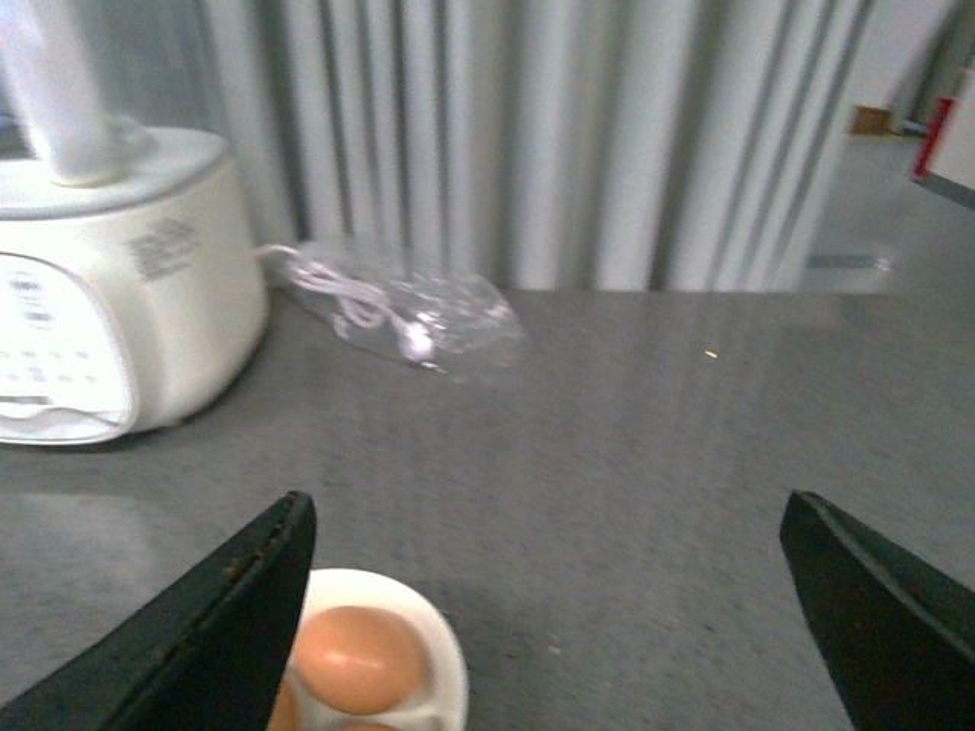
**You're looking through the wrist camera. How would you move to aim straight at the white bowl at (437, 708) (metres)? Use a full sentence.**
Getting the TCP in line with the white bowl at (437, 708) takes 0.030 m left and 0.180 m down.

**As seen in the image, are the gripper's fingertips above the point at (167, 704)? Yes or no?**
Yes.

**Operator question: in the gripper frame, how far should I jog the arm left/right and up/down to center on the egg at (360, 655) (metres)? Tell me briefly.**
Go 0.062 m left and 0.159 m down.

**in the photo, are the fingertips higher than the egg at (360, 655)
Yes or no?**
Yes.

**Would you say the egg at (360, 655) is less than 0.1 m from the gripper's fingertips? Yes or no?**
no

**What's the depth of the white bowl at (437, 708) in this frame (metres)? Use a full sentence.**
The camera's distance to the white bowl at (437, 708) comes out to 0.254 m.

